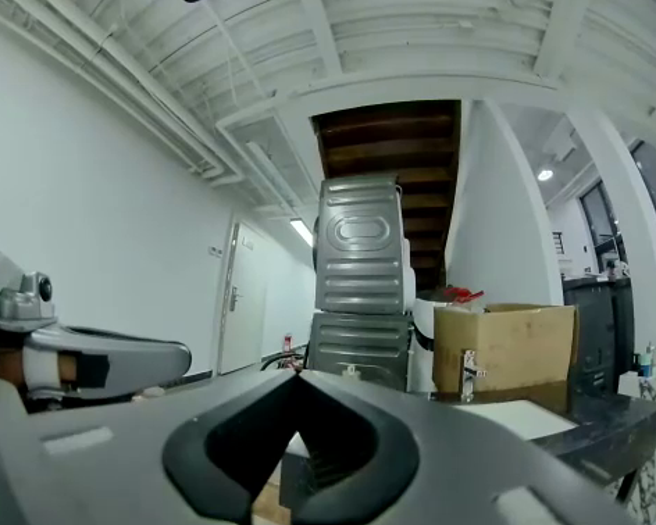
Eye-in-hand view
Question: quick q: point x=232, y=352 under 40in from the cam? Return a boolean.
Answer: False

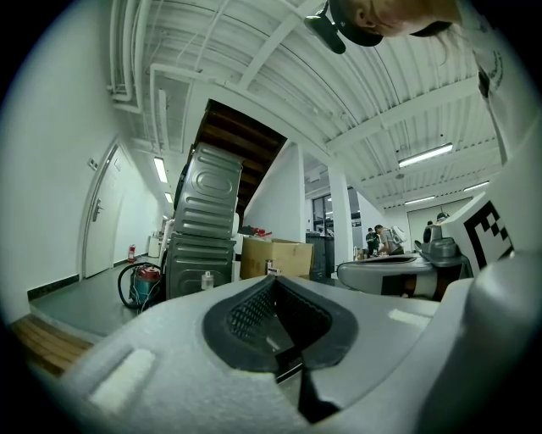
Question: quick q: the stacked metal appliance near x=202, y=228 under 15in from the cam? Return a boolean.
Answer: False

